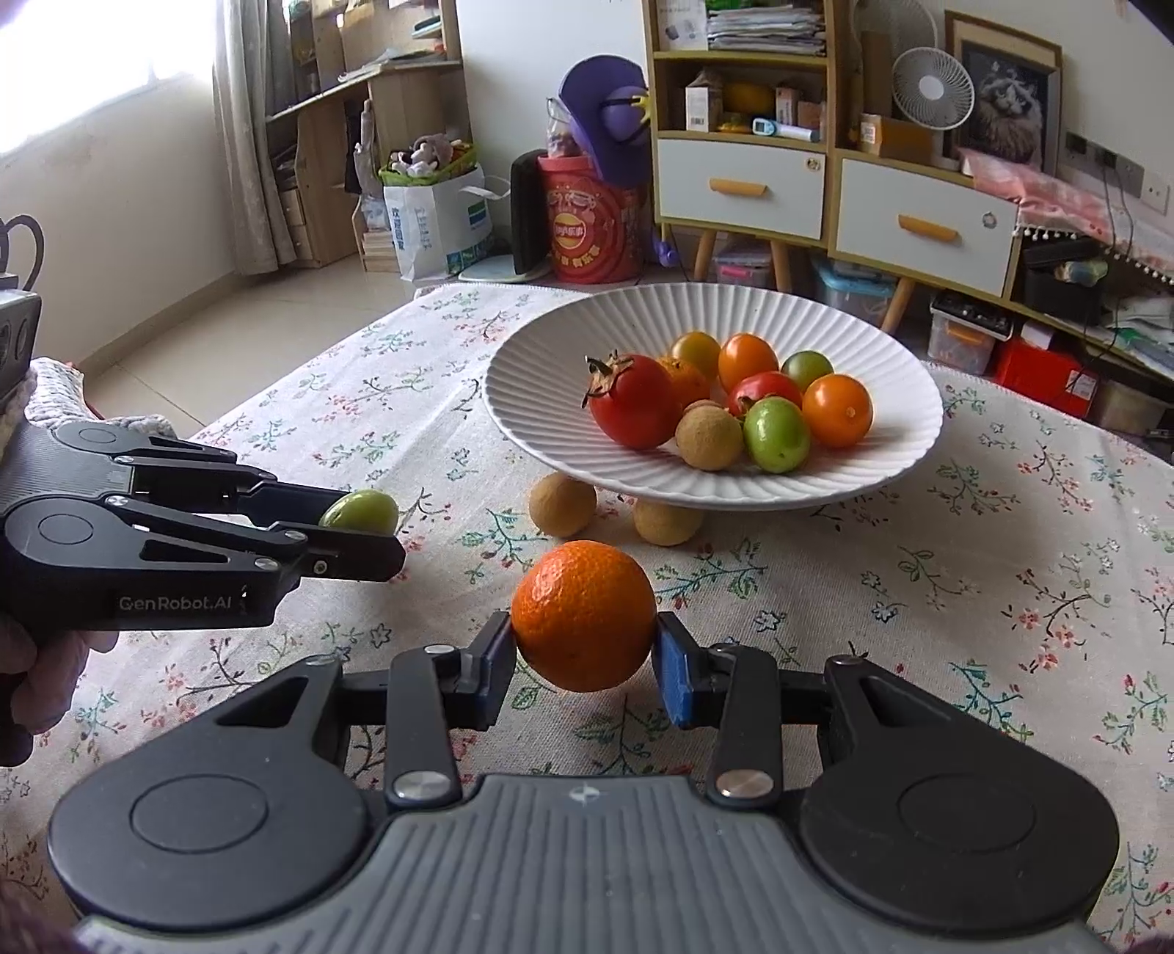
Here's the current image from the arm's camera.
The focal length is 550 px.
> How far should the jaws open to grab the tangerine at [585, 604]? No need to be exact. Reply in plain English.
I'd estimate 4 cm.
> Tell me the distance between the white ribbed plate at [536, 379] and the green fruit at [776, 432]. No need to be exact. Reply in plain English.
They're about 12 cm apart.
